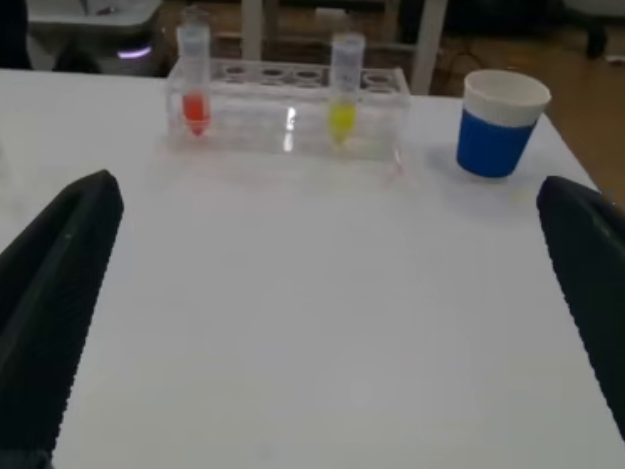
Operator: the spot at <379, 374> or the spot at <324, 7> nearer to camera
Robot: spot at <379, 374>
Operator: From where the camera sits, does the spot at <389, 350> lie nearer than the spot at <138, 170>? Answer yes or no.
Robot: yes
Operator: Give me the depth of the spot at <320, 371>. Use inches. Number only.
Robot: 14.5
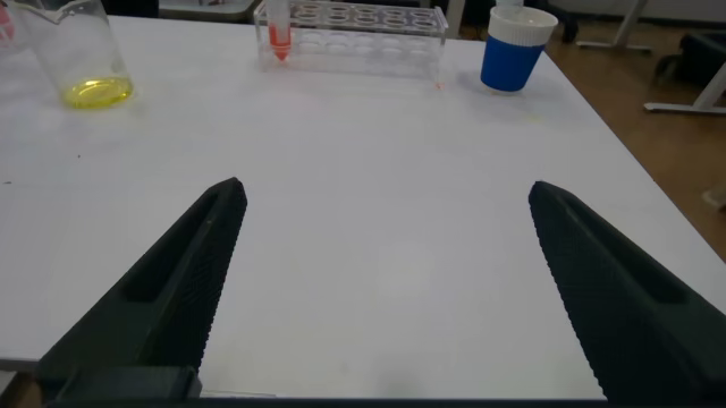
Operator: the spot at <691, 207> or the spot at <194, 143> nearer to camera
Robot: spot at <194, 143>
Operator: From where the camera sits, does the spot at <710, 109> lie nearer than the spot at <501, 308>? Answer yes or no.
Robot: no
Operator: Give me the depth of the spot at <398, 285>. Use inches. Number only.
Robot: 10.7
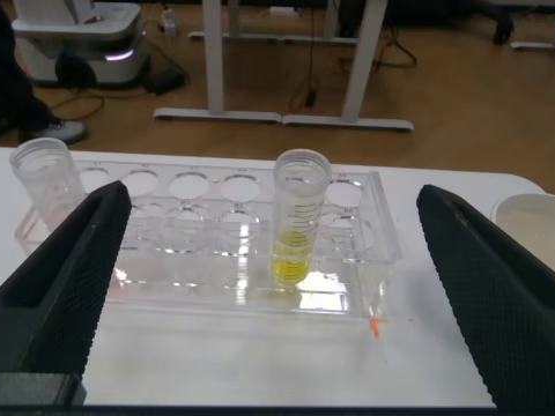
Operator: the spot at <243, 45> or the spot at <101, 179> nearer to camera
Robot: spot at <101, 179>
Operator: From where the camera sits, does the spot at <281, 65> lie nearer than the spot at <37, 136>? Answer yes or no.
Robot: no
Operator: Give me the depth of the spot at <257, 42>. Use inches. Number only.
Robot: 94.0
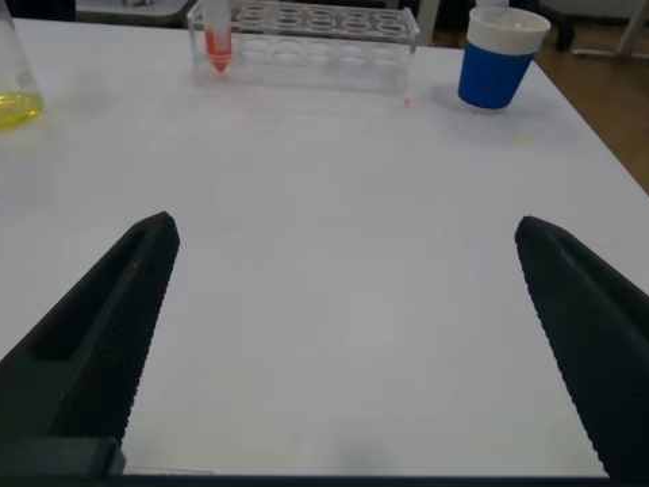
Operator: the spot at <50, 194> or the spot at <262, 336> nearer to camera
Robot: spot at <262, 336>
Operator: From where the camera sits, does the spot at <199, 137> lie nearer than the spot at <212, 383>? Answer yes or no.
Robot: no
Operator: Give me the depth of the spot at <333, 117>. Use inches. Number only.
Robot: 18.4
